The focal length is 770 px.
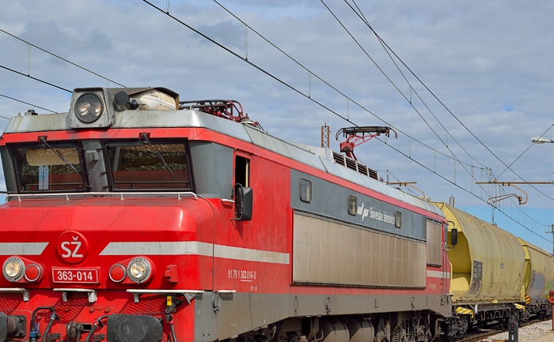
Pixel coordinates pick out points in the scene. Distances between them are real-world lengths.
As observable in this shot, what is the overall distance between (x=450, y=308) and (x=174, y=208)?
14.5 m

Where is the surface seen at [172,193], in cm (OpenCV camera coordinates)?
(-134, 28, 975)

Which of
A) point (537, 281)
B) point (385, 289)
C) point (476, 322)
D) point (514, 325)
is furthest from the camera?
point (537, 281)

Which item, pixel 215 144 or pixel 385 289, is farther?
pixel 385 289

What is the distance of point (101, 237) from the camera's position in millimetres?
9139

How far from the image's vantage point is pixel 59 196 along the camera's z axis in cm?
1001

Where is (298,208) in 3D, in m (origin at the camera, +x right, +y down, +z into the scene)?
(0.35, 0.61, 12.38)

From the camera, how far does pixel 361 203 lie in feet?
50.3

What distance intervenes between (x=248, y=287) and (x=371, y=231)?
5.81 metres

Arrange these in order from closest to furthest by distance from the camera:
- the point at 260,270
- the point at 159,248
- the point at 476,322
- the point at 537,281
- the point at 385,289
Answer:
the point at 159,248 → the point at 260,270 → the point at 385,289 → the point at 476,322 → the point at 537,281

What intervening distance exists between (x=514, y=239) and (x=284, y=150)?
26436 millimetres

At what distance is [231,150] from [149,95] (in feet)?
4.52

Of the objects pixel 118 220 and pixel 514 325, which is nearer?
pixel 118 220

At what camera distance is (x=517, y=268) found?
3381 centimetres

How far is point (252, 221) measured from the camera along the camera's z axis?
10808 mm

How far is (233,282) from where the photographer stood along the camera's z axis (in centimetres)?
1010

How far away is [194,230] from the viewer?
913 centimetres

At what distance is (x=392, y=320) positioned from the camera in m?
18.0

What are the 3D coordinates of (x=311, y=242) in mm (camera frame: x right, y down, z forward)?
(572, 1202, 12791)

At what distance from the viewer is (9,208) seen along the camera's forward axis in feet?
32.4

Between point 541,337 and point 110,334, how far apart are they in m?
24.3

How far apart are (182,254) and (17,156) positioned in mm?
2976

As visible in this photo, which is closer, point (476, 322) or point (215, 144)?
point (215, 144)
